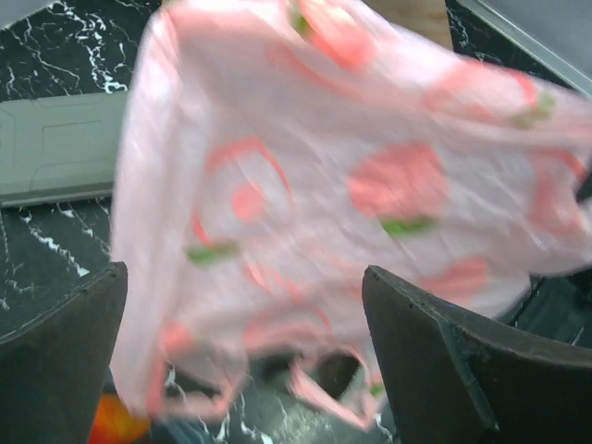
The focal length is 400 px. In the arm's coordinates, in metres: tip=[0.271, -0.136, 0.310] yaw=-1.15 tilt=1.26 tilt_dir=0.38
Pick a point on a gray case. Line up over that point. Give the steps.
Gray case: pixel (50, 138)
Where the gripper would land: (210, 346)
Error right in the picture ≈ -0.186 m
Error up in the picture ≈ 0.211 m
Picture right, in the arm's axes = (cos(yaw), sin(yaw)) = (cos(-1.15), sin(-1.15)) = (0.408, -0.913)
Picture up, in the arm's axes = (-sin(yaw), cos(yaw)) = (0.913, 0.408)
Move = error right · picture right + error up · picture up = -0.186 · (0.408, -0.913) + 0.211 · (0.913, 0.408) = (0.117, 0.256) m
Goal = tip + move = (0.271, -0.136) + (0.117, 0.256) = (0.388, 0.120) m
Length of the move = √(0.117² + 0.256²) = 0.281 m
Lined up before the move (within 0.02 m)? 0.281 ≥ 0.02, so no
